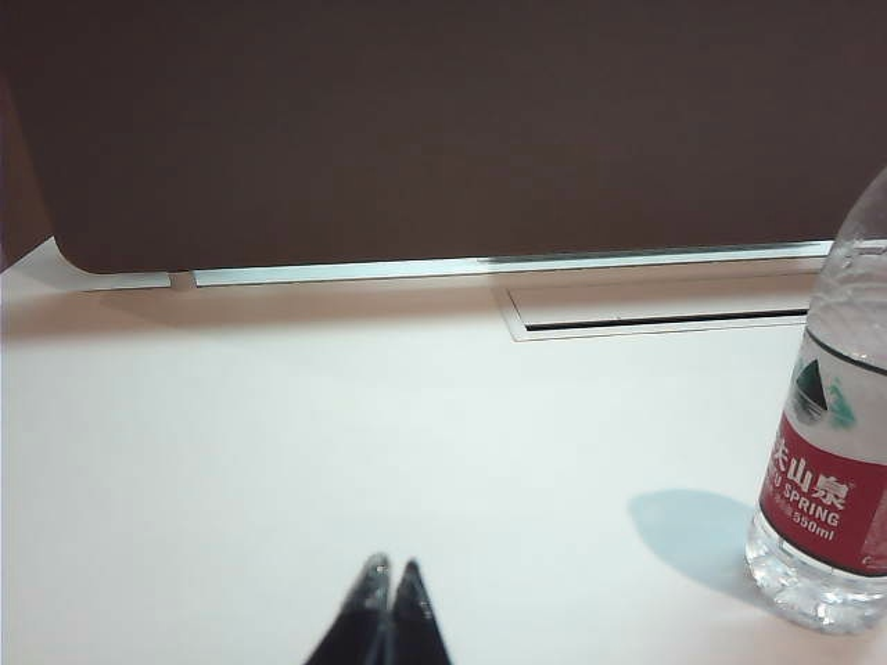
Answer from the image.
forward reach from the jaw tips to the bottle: 5 in.
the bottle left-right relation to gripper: Right.
